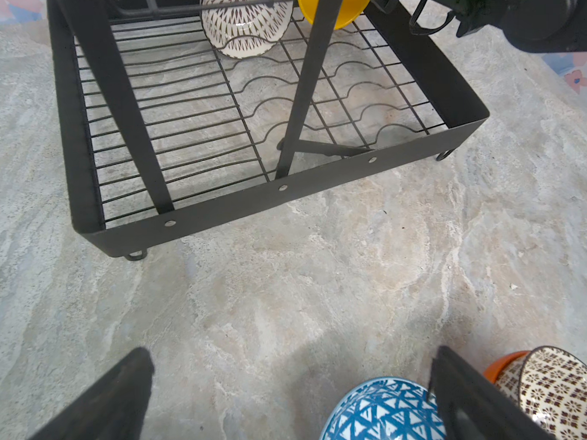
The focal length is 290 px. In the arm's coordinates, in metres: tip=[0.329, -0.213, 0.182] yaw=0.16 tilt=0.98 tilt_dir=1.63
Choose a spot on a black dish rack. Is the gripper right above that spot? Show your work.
Black dish rack: pixel (200, 137)
Spot straight below the gripper: (259, 367)
Gap right in the image ≈ -0.076 m
Gap up in the image ≈ 0.213 m
Image right, in the arm's axes = (cos(yaw), sin(yaw)) = (cos(0.16), sin(0.16)) = (0.987, 0.159)
Image up, in the arm's axes = (-sin(yaw), cos(yaw)) = (-0.159, 0.987)
Move = gap right * image right + gap up * image up = -0.076 * (0.987, 0.159) + 0.213 * (-0.159, 0.987) = (-0.109, 0.198) m
New position = tip + move = (0.329, -0.213) + (-0.109, 0.198) = (0.220, -0.015) m
Length of the move = sqrt((-0.109)^2 + 0.198^2) = 0.226 m
Lined up (within 0.02 m)? 0.226 >= 0.02, so no
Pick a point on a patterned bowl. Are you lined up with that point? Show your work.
Patterned bowl: pixel (243, 30)
Spot straight below the gripper: (259, 367)
Gap right in the image ≈ -0.039 m
Gap up in the image ≈ 0.357 m
Image right, in the arm's axes = (cos(yaw), sin(yaw)) = (cos(0.16), sin(0.16)) = (0.987, 0.159)
Image up, in the arm's axes = (-sin(yaw), cos(yaw)) = (-0.159, 0.987)
Move = gap right * image right + gap up * image up = -0.039 * (0.987, 0.159) + 0.357 * (-0.159, 0.987) = (-0.095, 0.346) m
New position = tip + move = (0.329, -0.213) + (-0.095, 0.346) = (0.234, 0.133) m
Length of the move = sqrt((-0.095)^2 + 0.346^2) = 0.359 m
Lined up (within 0.02 m)? 0.359 >= 0.02, so no
